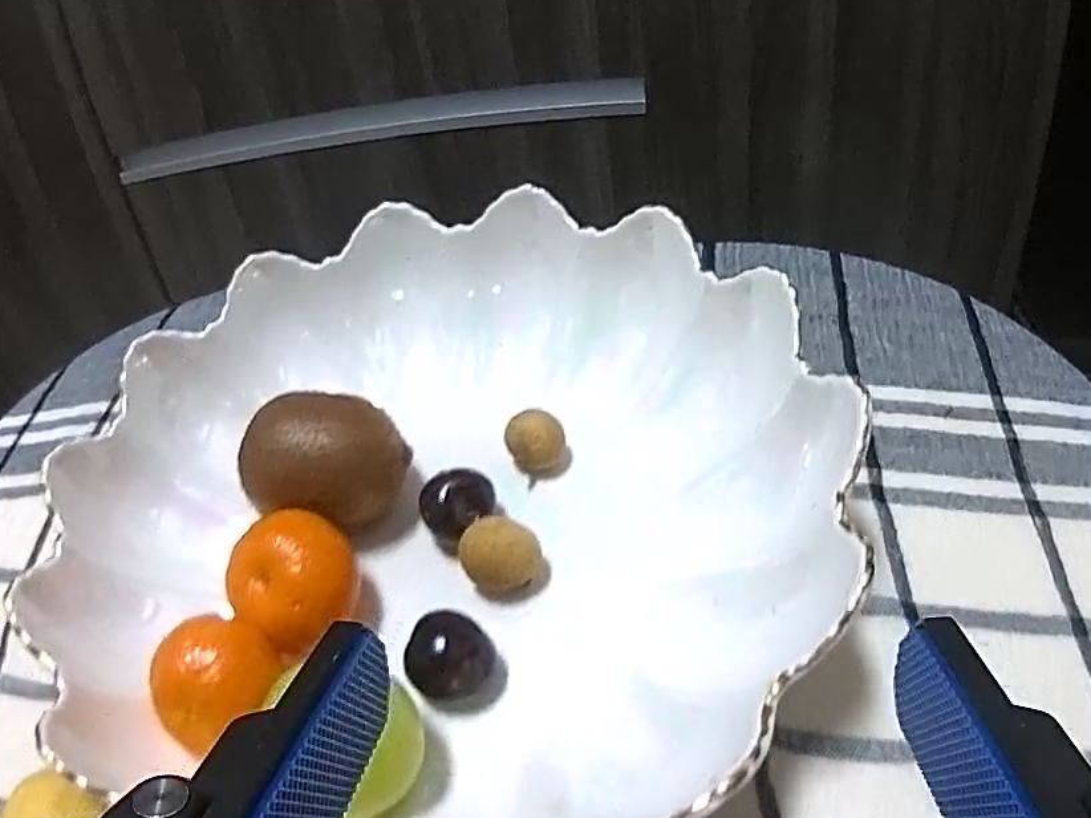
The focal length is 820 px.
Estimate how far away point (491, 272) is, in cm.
34.2
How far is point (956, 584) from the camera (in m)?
0.271
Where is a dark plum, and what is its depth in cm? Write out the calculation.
Position in the image: (446, 648)
Edge pixels: (410, 638), (490, 678)
Span in pixels = sqrt((490 - 410)^2 + (678 - 638)^2) = 89 px
Real span ≈ 2.7 cm
Distance from the camera = focal length * real span / span in pixels = 820 * 2.7 / 89 = 24.9 cm
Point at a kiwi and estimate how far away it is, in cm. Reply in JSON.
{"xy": [329, 457], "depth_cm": 26.5}
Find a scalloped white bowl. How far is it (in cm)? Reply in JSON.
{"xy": [705, 553], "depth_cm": 27.4}
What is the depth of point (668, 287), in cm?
31.6
